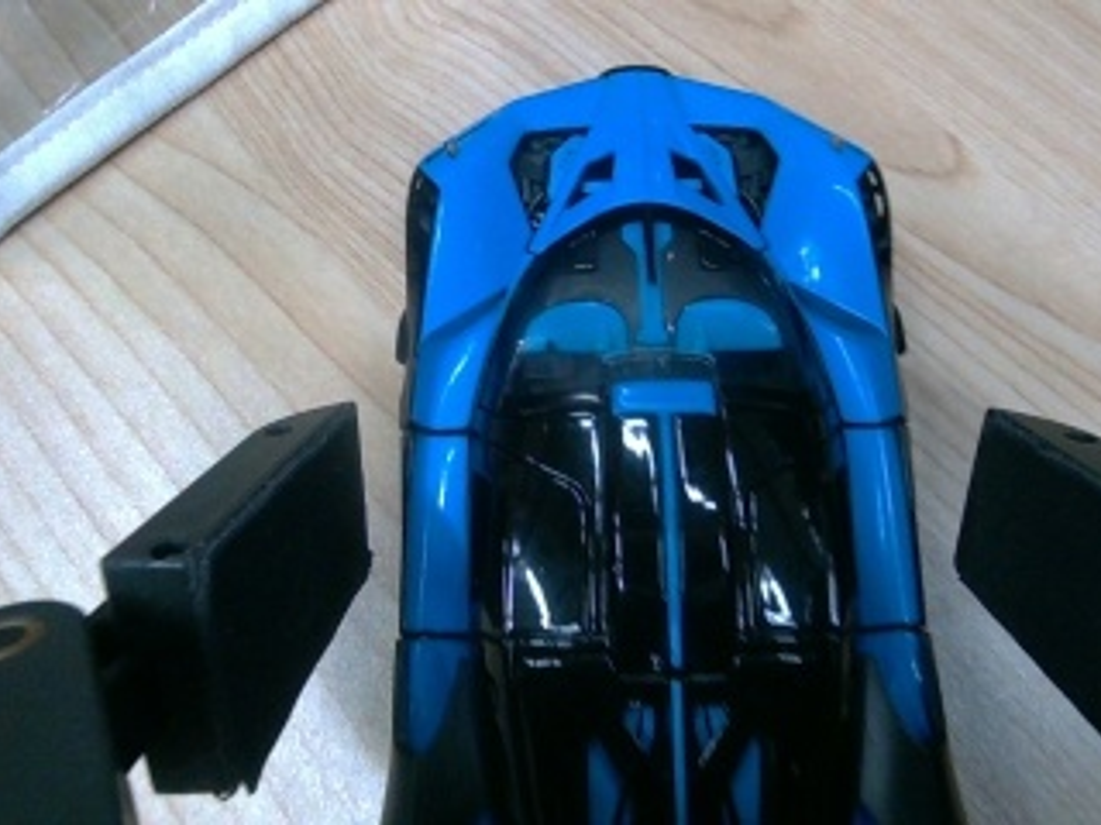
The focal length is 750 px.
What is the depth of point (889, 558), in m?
0.077
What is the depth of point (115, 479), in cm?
11.7
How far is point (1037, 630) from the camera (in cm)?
7.8
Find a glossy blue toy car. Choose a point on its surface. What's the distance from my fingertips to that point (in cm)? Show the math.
Where the fingertips would meet: at (646, 455), depth ≈ 11.2 cm
Glossy blue toy car: at (665, 661), depth ≈ 7.3 cm
Ahead = object depth − fingertip depth = 7.3 − 11.2 = -3.9 cm
Right of the fingertips ≈ -0.1 cm
Down from the fingertips ≈ 1.8 cm
Straight-line distance = √(ahead² + right² + down²) = √((-3.9)² + (-0.1)² + 1.8²) = 4.3 cm
